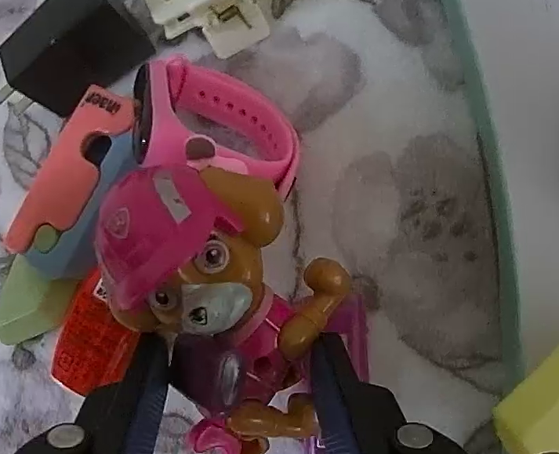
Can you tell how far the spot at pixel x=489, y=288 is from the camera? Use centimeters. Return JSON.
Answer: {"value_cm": 14.1}
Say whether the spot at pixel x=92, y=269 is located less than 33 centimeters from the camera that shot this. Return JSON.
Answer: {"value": true}
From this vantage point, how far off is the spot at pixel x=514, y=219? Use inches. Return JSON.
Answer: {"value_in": 5.5}
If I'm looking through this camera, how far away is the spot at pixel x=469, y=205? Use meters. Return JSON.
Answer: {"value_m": 0.148}
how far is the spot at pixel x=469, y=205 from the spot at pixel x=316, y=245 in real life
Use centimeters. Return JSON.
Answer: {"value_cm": 5.2}
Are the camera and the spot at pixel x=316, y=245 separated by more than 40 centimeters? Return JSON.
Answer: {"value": false}
